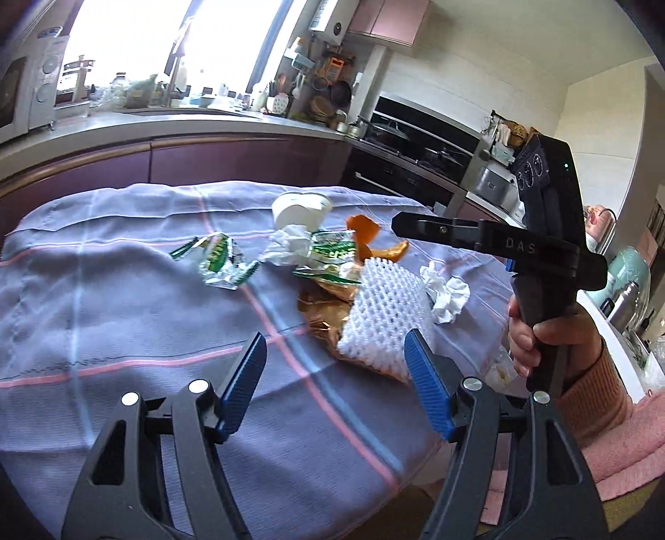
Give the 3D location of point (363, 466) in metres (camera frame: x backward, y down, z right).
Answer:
(-0.123, 0.123, 0.017)

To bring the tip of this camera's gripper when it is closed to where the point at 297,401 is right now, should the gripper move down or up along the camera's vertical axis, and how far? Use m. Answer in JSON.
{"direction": "down", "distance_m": 0.053}

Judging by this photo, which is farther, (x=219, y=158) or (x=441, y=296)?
(x=219, y=158)

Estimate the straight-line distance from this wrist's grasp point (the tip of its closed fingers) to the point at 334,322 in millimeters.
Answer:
59

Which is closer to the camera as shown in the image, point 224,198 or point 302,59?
point 224,198

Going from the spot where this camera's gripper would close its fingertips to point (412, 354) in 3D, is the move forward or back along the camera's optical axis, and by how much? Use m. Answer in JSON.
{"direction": "back", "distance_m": 0.022}

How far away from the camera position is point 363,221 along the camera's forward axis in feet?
1.033

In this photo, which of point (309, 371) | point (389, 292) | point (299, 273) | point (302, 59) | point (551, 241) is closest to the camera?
point (551, 241)

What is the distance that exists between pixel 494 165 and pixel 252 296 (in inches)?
89.51

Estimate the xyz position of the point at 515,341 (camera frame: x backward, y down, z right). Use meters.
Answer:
(-0.159, 0.058, 0.143)

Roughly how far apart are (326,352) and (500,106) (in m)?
2.445

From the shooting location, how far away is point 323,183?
1.710 m

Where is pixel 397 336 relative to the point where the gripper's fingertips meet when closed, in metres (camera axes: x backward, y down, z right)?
(-0.040, 0.013, 0.044)

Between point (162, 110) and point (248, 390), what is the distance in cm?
121.9

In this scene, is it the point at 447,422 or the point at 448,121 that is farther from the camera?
the point at 448,121

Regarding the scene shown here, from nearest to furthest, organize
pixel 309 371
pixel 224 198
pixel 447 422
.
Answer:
pixel 447 422 → pixel 309 371 → pixel 224 198

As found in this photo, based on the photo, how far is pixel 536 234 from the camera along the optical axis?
4.43 inches

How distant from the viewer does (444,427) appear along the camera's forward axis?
0.067 m

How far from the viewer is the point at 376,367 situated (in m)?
0.169

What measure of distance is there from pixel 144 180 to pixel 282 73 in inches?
57.61

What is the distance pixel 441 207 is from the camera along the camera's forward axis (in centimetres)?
158.3

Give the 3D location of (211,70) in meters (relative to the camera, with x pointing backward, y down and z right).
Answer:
(-0.902, -1.029, -0.642)

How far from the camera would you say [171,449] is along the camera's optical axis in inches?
3.54

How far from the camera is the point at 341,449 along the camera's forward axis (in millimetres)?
130

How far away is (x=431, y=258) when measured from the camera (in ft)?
1.432

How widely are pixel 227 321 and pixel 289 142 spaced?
42.92 inches
